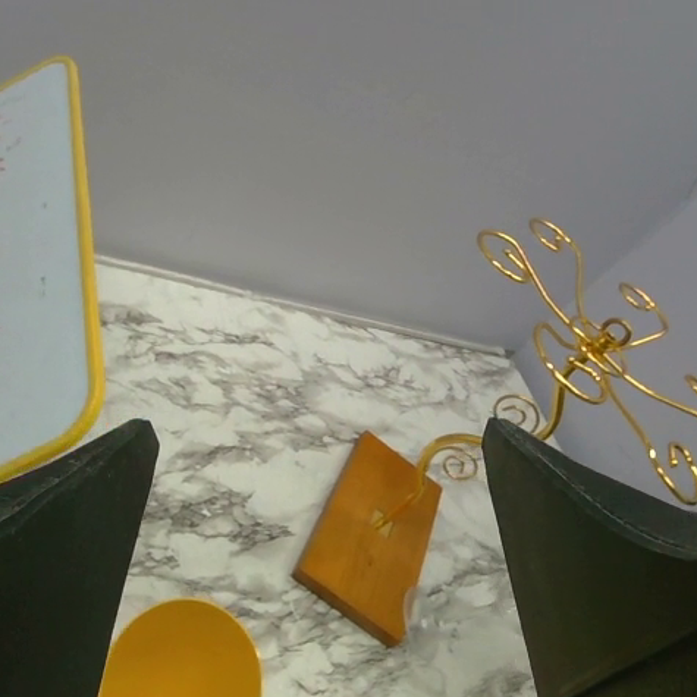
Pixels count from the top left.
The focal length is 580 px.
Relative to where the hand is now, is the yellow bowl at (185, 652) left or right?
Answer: left
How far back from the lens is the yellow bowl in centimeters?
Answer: 32.2
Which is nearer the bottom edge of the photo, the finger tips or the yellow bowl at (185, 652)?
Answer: the yellow bowl at (185, 652)
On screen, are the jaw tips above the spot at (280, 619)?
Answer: yes
